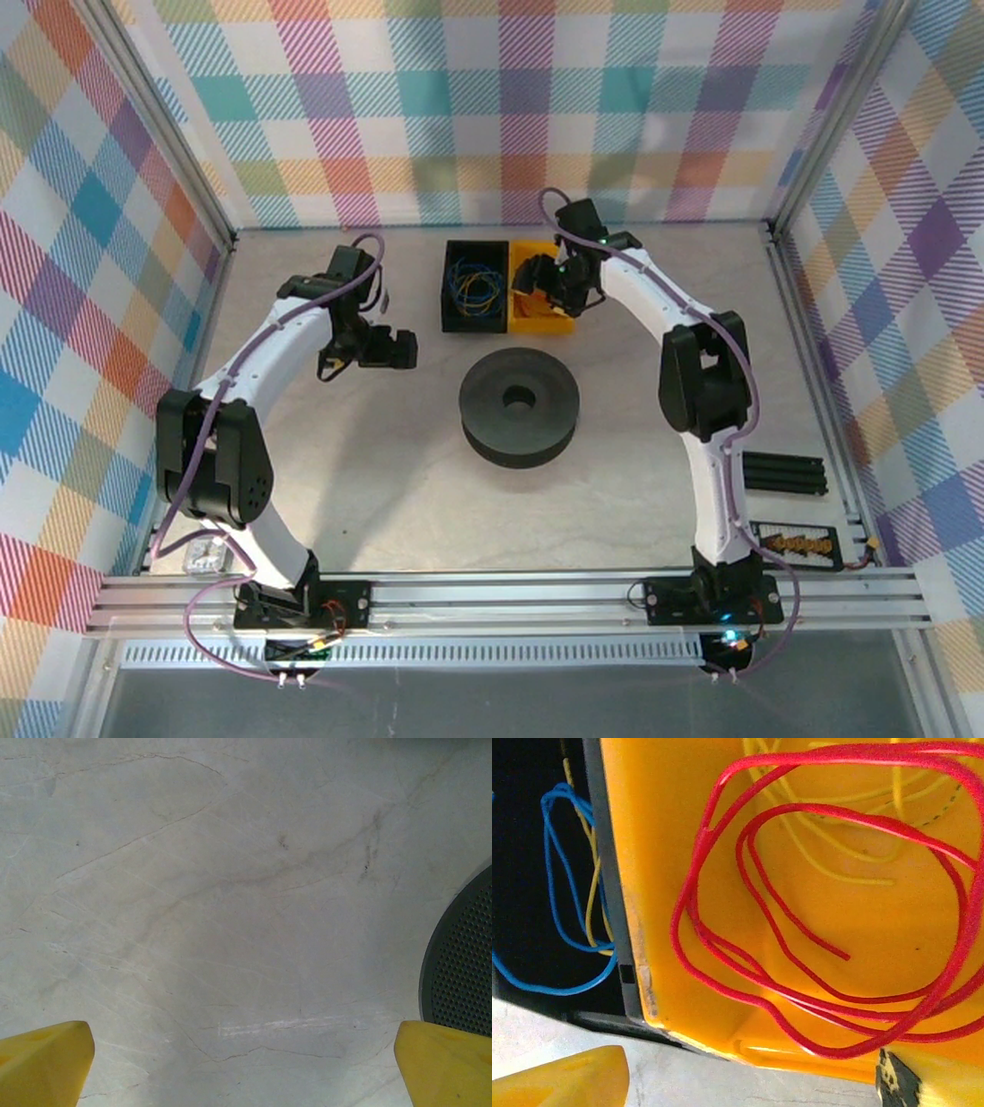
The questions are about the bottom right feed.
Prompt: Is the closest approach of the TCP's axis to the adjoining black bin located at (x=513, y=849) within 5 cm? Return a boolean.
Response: False

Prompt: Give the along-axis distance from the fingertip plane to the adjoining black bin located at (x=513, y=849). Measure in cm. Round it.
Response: Along the gripper's pointing direction, the adjoining black bin located at (x=513, y=849) lies ahead of the fingertips by 12 cm.

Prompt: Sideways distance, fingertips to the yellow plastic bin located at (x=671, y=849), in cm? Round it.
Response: Measured sideways from the fingers, the position of the yellow plastic bin located at (x=671, y=849) is 3 cm left.

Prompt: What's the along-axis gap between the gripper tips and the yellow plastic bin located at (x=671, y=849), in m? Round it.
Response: Only counting the approach direction, the yellow plastic bin located at (x=671, y=849) is forward of the fingertip plane by 0.05 m.

